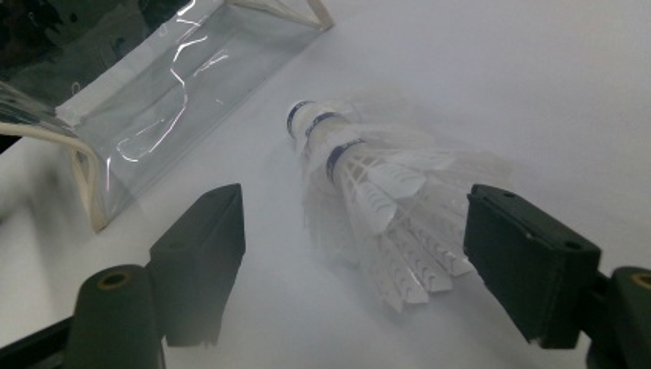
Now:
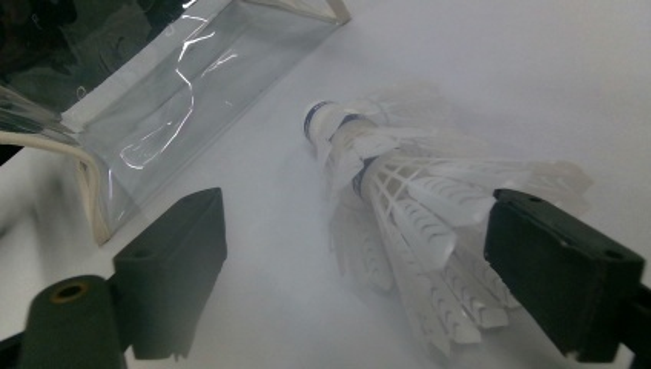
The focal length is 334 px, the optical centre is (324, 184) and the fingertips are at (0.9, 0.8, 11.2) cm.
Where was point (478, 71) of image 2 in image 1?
[441, 76]
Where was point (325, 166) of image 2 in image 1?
[303, 157]
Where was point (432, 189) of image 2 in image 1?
[384, 173]
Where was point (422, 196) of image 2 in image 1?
[377, 178]
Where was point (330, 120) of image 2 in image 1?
[309, 117]
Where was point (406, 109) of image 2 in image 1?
[375, 109]
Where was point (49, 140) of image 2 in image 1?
[48, 131]
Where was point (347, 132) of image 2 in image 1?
[323, 128]
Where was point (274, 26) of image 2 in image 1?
[263, 30]
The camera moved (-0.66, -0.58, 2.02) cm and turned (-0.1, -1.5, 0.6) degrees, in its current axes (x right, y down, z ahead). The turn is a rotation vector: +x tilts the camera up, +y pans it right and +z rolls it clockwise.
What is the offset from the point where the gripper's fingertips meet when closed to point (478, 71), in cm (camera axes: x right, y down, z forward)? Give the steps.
In image 1: (441, 76)
Lens distortion: small
Corrected for the turn = (441, 76) rotated by (0.1, 1.5, -0.6) degrees = (450, 73)
Shift in x = 450 - 478 = -28 px
Pixels from centre = 450 - 324 = 126 px
Depth = (focal length · move right - pixels from centre · move ahead) / shift = (334 · (-0.66) - 126 · 2.02) / (-28) = (-220.44 - 254.52) / (-28) = -474.96 / (-28) = 17.0 cm
Right of the camera = (x - centre x) · depth / focal length = (478 - 324) · 17.0 / 334 = 7.8 cm
Down from the camera = (y - centre y) · depth / focal length = (71 - 184) · 17.0 / 334 = -5.8 cm
From the fingertips = (right, down, depth) - fingertips = (7.8, -5.8, 17.0) - (0.9, 0.8, 11.2) = (6.9, -6.6, 5.8) cm
Between the fingers? no
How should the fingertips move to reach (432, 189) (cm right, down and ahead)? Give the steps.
In image 1: (384, 173)
Lens distortion: small
Corrected for the turn = (384, 173) rotated by (0.1, 1.5, -0.6) degrees = (393, 172)
Shift in x = 393 - 432 = -39 px
Pixels from centre = 393 - 324 = 69 px
Depth = (focal length · move right - pixels from centre · move ahead) / shift = (334 · (-0.66) - 69 · 2.02) / (-39) = (-220.44 - 139.38) / (-39) = -359.82 / (-39) = 9.2 cm
Right of the camera = (x - centre x) · depth / focal length = (432 - 324) · 9.2 / 334 = 3.0 cm
Down from the camera = (y - centre y) · depth / focal length = (189 - 184) · 9.2 / 334 = 0.1 cm
From the fingertips = (right, down, depth) - fingertips = (3.0, 0.1, 9.2) - (0.9, 0.8, 11.2) = (2.1, -0.7, -2.0) cm
Between the fingers? maybe
